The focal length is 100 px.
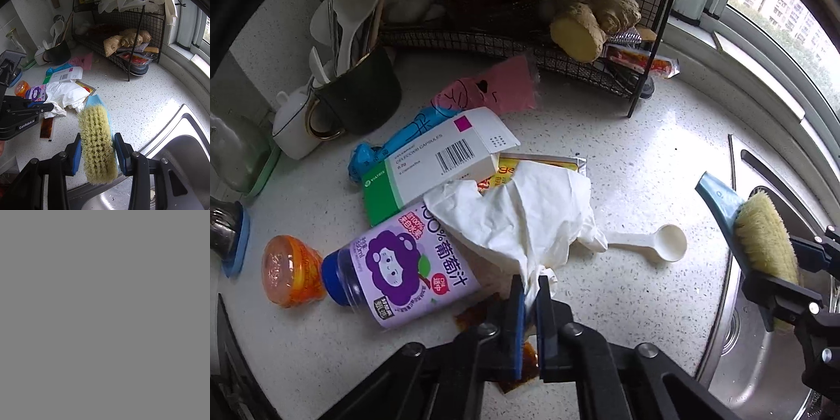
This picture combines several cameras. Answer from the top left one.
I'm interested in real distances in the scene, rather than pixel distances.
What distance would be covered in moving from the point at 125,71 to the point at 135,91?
2.96 inches

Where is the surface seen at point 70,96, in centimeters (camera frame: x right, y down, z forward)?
(-7.8, -1.9, 21.5)

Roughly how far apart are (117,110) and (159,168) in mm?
168

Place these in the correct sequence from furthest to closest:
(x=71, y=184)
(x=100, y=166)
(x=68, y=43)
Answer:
(x=68, y=43)
(x=71, y=184)
(x=100, y=166)

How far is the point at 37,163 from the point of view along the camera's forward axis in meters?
0.052

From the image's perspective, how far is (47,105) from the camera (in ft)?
0.571

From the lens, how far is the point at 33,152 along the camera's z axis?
0.612ft

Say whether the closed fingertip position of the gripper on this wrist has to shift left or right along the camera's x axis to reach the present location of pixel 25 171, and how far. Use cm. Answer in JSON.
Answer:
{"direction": "left", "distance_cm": 5.1}

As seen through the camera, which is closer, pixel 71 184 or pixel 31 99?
pixel 71 184

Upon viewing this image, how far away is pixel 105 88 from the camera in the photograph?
25.4 cm

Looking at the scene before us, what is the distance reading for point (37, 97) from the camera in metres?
0.212

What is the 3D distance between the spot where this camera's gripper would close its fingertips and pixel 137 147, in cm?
9.6

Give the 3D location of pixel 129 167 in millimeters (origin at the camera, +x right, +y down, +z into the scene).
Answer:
(20, 47, 63)

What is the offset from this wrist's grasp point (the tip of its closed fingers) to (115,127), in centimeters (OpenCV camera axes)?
(2.8, 0.4, 7.4)

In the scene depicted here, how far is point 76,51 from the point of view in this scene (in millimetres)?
378

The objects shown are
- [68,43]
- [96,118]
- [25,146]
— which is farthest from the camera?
[68,43]

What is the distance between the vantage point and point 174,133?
179mm

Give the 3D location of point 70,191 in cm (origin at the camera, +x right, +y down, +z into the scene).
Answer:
(-7.0, 18.5, 13.9)

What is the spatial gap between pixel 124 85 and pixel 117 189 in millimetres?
245

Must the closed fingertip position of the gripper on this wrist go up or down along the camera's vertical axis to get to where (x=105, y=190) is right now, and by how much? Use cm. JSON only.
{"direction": "down", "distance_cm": 12.9}

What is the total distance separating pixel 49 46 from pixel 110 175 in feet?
1.370

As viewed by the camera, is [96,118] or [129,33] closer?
[96,118]

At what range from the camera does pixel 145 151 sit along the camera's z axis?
0.563ft

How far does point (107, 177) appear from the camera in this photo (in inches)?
2.93

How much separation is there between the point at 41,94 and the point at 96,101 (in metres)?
0.165

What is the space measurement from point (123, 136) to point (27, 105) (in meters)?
0.209

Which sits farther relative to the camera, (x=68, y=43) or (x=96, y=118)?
(x=68, y=43)
